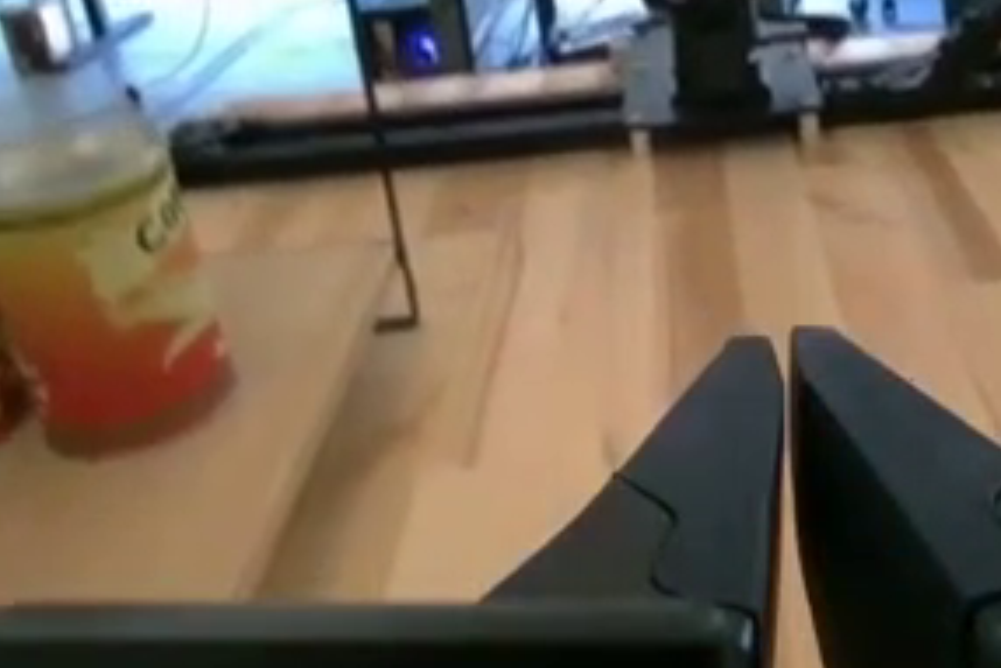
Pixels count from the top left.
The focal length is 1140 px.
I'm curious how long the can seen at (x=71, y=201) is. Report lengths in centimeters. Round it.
11

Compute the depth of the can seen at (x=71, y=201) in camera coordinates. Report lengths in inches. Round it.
14

